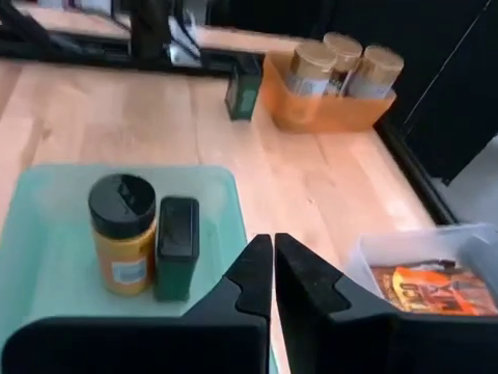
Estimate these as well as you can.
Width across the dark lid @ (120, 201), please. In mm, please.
42
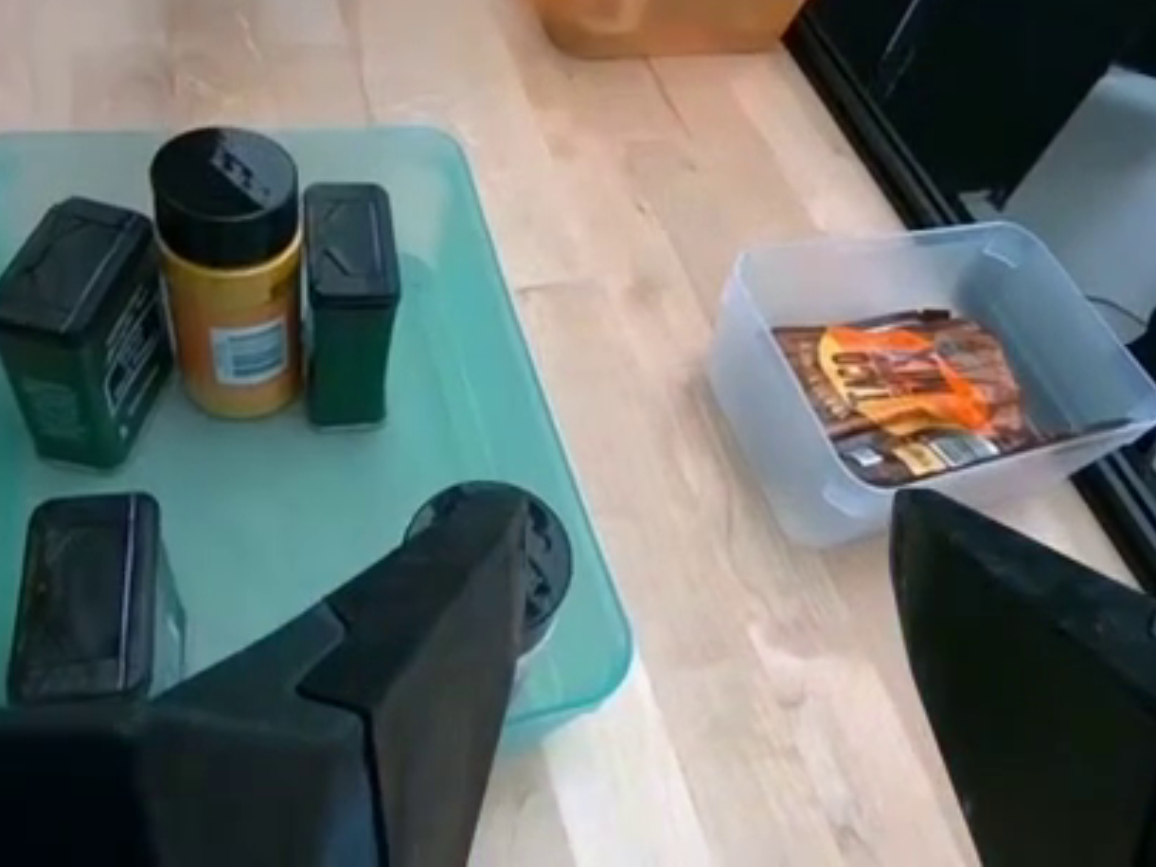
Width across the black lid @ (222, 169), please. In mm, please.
41
